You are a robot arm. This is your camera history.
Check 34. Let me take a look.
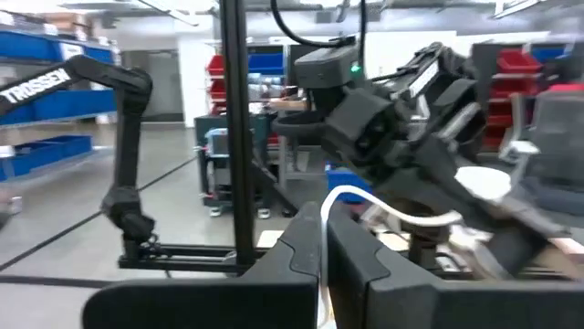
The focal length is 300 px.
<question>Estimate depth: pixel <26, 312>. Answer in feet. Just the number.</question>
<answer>4.9</answer>
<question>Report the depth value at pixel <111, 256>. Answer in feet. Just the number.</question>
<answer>6.5</answer>
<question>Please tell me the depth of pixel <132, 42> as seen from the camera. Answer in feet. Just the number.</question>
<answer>16.3</answer>
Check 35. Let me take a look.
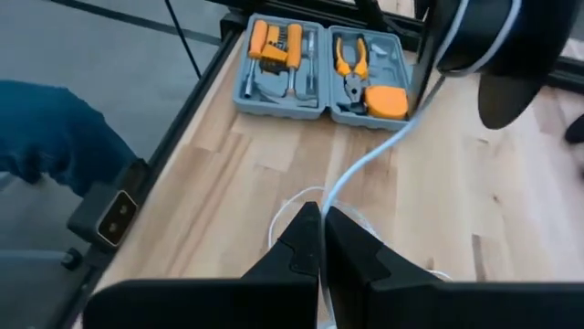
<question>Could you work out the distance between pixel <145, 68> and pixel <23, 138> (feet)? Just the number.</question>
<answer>3.6</answer>
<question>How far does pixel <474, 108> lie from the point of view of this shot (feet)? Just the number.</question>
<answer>1.5</answer>
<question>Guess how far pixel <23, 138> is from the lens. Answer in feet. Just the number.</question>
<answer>1.5</answer>
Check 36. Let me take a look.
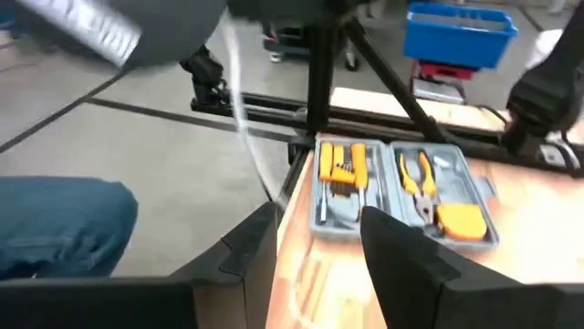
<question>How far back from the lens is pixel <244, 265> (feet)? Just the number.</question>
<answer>0.2</answer>
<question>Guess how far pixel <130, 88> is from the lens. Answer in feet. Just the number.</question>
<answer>7.2</answer>
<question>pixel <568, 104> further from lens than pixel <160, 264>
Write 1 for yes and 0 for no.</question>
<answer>0</answer>
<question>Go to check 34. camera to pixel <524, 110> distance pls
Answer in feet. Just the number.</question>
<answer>10.2</answer>
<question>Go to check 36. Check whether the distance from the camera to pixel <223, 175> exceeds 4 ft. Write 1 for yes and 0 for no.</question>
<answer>1</answer>
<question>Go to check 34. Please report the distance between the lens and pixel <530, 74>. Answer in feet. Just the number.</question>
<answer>11.4</answer>
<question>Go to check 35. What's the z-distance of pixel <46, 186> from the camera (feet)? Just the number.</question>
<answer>3.5</answer>
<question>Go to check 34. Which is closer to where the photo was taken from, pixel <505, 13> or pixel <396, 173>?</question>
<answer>pixel <396, 173></answer>
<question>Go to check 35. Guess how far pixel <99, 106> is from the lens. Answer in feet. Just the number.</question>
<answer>4.2</answer>
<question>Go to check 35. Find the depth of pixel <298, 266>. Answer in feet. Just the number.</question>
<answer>0.2</answer>
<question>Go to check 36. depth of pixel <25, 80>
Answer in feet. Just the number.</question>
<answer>7.4</answer>
